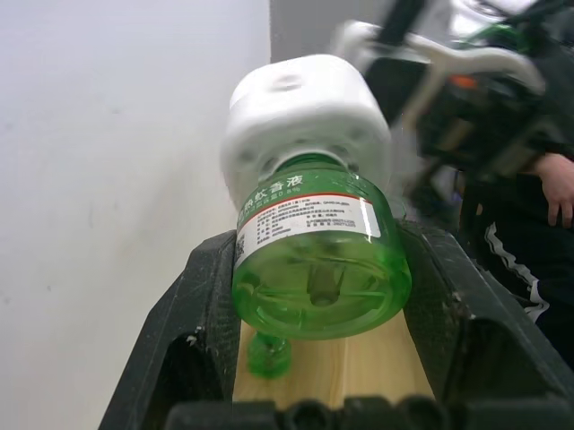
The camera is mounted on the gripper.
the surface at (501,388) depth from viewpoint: 64 mm
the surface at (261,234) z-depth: 79 mm
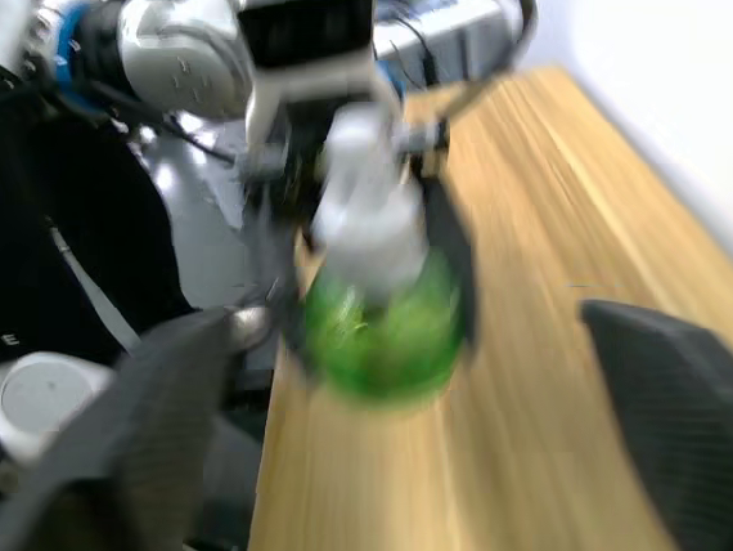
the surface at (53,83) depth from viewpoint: 292 mm
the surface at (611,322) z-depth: 94 mm
